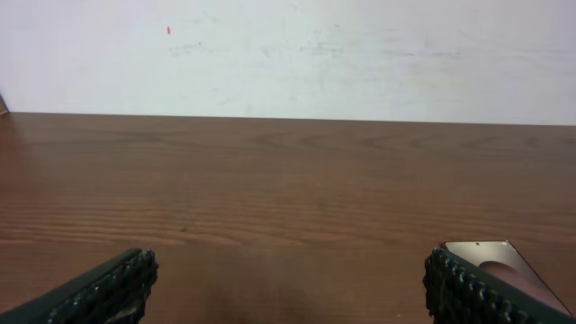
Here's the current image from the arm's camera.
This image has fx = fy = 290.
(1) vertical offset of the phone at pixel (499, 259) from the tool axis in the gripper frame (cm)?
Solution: Down: 15 centimetres.
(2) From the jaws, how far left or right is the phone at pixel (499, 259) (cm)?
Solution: Right: 22 centimetres.
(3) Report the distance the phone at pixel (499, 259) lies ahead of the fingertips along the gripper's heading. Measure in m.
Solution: ~0.16 metres.
